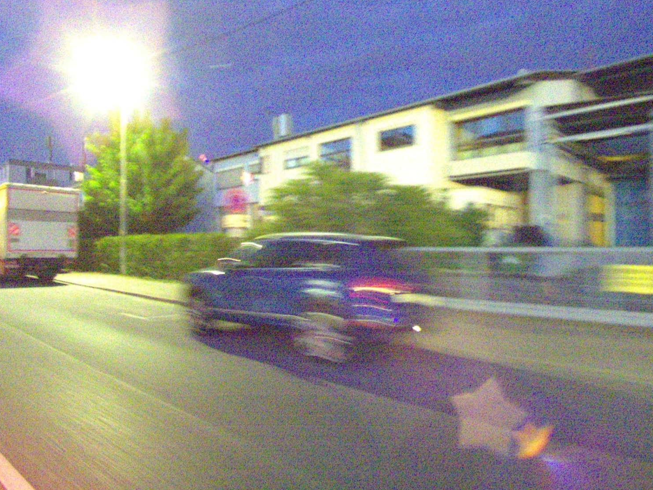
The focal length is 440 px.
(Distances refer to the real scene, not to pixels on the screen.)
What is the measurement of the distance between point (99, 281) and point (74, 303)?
7.56m

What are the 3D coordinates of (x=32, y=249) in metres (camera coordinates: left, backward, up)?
(11.45, -16.46, -0.18)

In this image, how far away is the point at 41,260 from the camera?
59.9 feet

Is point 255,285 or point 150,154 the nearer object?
point 255,285

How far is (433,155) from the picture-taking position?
2259 centimetres

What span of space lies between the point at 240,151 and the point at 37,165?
44.2 meters

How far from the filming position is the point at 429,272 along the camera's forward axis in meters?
6.29

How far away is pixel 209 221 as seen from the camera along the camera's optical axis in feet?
141

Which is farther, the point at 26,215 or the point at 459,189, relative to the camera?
the point at 459,189

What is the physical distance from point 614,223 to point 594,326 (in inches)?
989

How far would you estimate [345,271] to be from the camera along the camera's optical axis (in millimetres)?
5711

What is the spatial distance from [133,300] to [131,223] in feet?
38.4

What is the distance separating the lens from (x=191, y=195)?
25490 millimetres

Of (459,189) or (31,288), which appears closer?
(31,288)

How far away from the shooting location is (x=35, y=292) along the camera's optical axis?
13454 millimetres

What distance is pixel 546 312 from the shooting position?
862cm

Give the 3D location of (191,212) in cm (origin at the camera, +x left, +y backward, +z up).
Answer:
(769, -2452, 179)

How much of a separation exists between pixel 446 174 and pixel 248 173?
57.0 feet

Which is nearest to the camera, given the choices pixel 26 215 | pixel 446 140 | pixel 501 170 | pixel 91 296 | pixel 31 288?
pixel 91 296

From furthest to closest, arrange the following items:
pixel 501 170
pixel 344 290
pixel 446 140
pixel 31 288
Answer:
pixel 446 140 > pixel 501 170 > pixel 31 288 > pixel 344 290

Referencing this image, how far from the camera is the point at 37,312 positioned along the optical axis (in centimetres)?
921

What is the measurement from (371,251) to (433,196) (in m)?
7.37

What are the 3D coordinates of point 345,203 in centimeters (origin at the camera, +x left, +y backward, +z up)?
(-46, -1100, 100)
